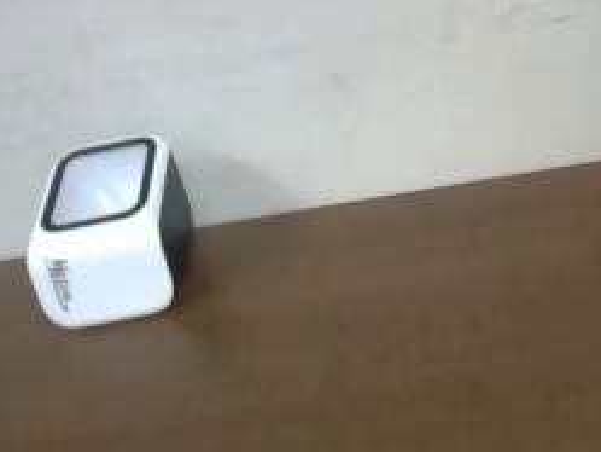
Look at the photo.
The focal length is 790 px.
1. Depth of pixel [457, 218] minus depth of pixel [493, 291]? Use cm. Use a full sentence.
Taking pixel [493, 291] as the reference, pixel [457, 218] is farther away by 10.4 cm.
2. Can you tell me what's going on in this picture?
A white and black boxy device with a dark-framed window on top sits on a brown wooden surface against a pale wall.
3. Report the point-to-point distance between pixel [457, 218] and the scanner at [112, 233]. Use cm. Use a full sentence.
The vector from pixel [457, 218] to the scanner at [112, 233] has a length of 23.8 cm.
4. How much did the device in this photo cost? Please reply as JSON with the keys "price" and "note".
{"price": null, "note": "The photo doesn't show what it cost, so I can't tell."}
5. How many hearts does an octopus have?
Three hearts
6. Out of pixel [370, 129] and pixel [182, 320], which is closer in? Use a full sentence.
Depth-wise, of pixel [370, 129] and pixel [182, 320], the nearer is pixel [182, 320].
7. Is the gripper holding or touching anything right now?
Nothing that can be seen; no gripper is in view.
